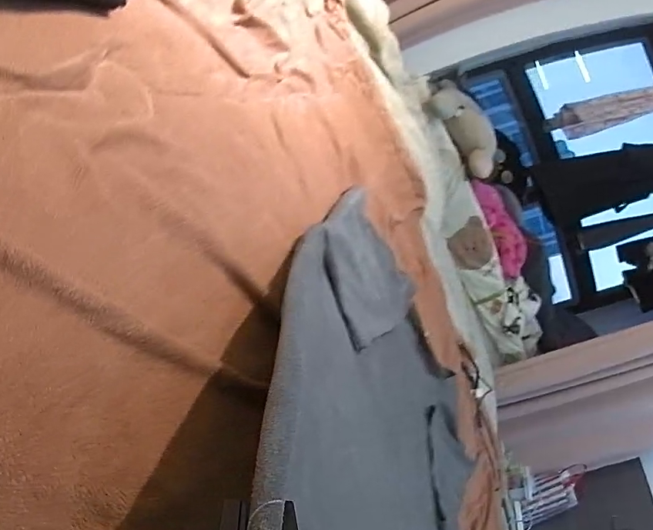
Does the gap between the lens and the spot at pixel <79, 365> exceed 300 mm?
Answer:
no
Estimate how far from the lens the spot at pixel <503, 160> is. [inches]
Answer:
about 88 in
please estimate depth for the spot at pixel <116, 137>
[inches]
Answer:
about 10 in
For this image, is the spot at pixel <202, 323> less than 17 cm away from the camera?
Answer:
no
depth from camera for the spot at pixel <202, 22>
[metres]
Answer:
about 0.49 m
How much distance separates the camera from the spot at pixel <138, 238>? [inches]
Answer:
about 10 in
